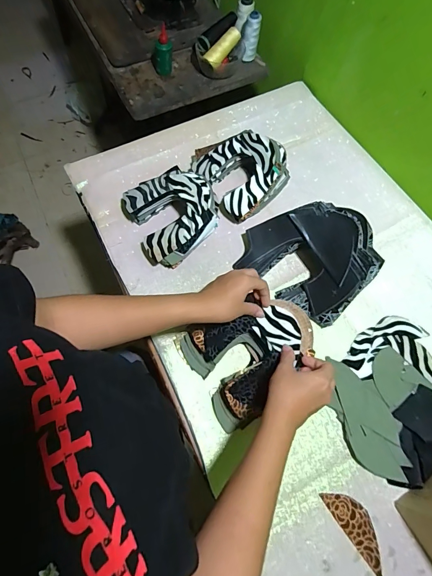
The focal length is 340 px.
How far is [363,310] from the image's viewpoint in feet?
2.063

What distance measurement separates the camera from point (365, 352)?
60.3cm

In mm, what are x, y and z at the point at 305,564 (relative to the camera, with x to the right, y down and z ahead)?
(110, 349, 518)

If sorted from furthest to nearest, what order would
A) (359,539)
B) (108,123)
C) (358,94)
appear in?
1. (108,123)
2. (358,94)
3. (359,539)

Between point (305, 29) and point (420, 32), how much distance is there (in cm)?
30.3

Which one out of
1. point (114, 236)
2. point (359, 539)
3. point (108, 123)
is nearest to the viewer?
point (359, 539)

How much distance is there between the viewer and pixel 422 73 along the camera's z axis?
563 mm

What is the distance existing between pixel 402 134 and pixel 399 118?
0.033 m

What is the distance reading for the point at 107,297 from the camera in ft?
1.372

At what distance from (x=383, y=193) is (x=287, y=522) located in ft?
1.982

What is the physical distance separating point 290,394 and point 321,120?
62.3cm

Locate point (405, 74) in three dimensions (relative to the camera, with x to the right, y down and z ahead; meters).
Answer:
(0.342, -0.393, 0.592)

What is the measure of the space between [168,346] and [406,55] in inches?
25.80

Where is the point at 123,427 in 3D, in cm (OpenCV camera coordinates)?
(-7.1, 10.0, 26.3)

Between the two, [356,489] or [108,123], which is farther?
[108,123]

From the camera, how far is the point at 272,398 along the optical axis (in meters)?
0.459

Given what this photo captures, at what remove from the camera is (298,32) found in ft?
2.463

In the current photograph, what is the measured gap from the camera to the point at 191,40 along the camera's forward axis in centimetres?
78.6

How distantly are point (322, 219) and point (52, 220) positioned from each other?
3.984 ft

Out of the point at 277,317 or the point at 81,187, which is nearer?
the point at 277,317

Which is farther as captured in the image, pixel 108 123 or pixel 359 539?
pixel 108 123

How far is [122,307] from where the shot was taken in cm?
41.9

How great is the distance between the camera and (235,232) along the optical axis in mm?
655
